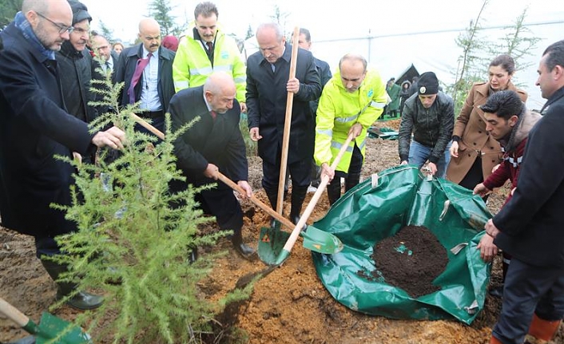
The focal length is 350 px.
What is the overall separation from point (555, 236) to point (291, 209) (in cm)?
250

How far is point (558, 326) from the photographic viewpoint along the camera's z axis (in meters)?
2.22

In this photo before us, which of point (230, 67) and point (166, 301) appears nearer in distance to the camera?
point (166, 301)

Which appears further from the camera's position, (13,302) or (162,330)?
(13,302)

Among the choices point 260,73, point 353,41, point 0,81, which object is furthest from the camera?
point 353,41

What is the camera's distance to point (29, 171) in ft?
7.20

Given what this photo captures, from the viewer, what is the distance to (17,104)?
1984mm

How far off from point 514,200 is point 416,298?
1.06 meters

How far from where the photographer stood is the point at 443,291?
8.13ft

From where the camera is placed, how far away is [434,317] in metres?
2.40

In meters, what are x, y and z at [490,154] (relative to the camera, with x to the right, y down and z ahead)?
(2.06, -0.17, 3.45)

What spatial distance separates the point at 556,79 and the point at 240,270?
2641 mm

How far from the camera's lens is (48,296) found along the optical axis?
8.80ft

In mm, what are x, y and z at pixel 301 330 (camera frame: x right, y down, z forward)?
(137, 1104, 2432)

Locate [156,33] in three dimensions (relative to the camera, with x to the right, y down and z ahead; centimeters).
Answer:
(-129, -142, 358)

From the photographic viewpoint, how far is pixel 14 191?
2.21 m

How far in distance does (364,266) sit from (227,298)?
153cm

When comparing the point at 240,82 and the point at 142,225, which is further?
the point at 240,82

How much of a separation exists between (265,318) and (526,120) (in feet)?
7.30

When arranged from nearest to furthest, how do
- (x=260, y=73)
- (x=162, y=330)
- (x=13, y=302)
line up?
(x=162, y=330), (x=13, y=302), (x=260, y=73)

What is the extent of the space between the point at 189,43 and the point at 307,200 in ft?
7.75

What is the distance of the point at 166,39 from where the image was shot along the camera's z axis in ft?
16.0

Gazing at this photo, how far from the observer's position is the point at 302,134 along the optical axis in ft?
12.0
